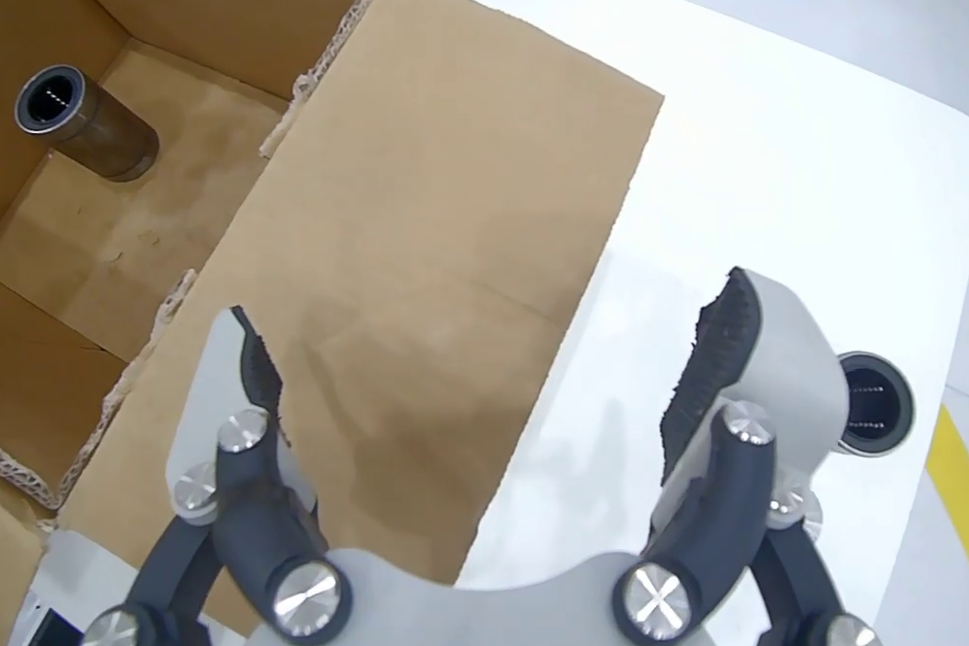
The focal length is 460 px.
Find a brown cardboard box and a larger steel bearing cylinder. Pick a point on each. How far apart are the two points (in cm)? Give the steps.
Brown cardboard box: pixel (413, 245), depth ≈ 15.7 cm
Larger steel bearing cylinder: pixel (72, 113), depth ≈ 27.0 cm
Gap across the image ≈ 25.0 cm
Depth gap = 27.0 - 15.7 = 11.3 cm
Straight-line distance = sqrt(gap across the image^2 + depth gap^2) = sqrt(25.0^2 + 11.3^2) = 27.4 cm
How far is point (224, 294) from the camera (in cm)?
15.5
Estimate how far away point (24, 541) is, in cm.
13.5
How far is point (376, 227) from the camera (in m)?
0.16
